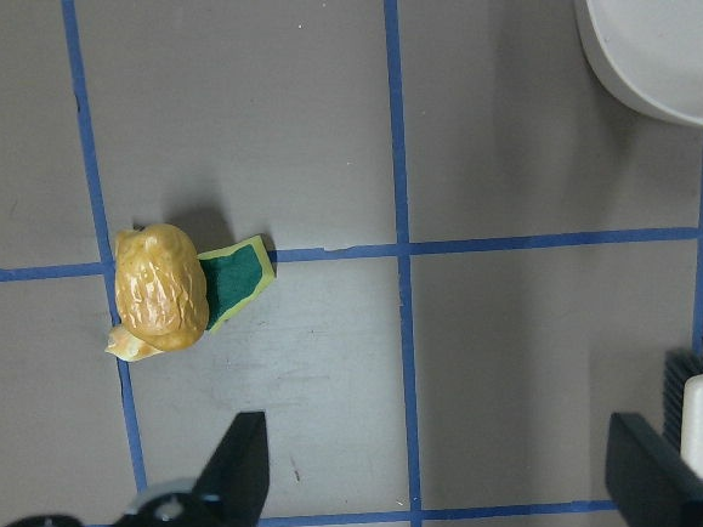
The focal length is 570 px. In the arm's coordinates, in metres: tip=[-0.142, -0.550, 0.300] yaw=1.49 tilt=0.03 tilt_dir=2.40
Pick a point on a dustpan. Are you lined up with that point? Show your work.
Dustpan: pixel (684, 61)
Spot straight below the gripper: (411, 269)
Gap right in the picture ≈ 0.206 m
Gap up in the picture ≈ 0.155 m
Picture right, in the arm's axes = (cos(yaw), sin(yaw)) = (cos(1.49), sin(1.49)) = (0.081, 0.997)
Picture up, in the arm's axes = (-sin(yaw), cos(yaw)) = (-0.997, 0.081)
Move = gap right * picture right + gap up * picture up = 0.206 * (0.081, 0.997) + 0.155 * (-0.997, 0.081) = (-0.138, 0.218) m
Goal = tip + move = (-0.142, -0.550) + (-0.138, 0.218) = (-0.280, -0.332) m
Length of the move = sqrt((-0.138)^2 + 0.218^2) = 0.258 m
Lined up (within 0.02 m)? 0.258 >= 0.02, so no
